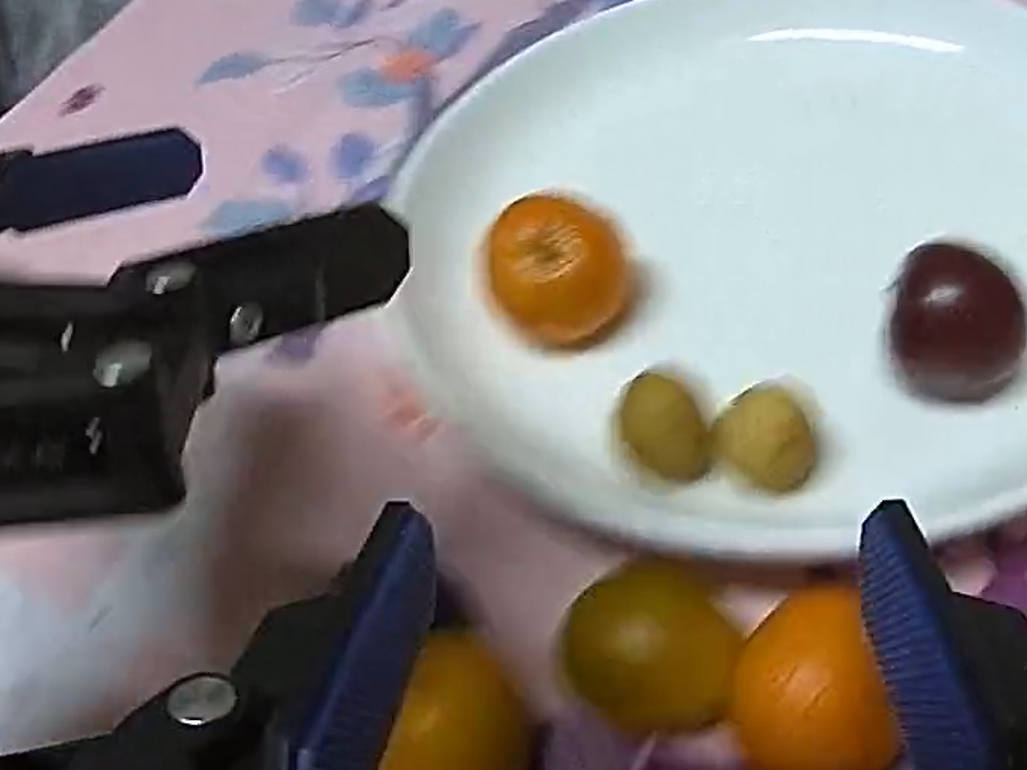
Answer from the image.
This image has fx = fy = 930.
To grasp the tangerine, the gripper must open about 4.7 centimeters.
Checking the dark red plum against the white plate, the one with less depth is the dark red plum.
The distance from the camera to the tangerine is 26.1 centimeters.
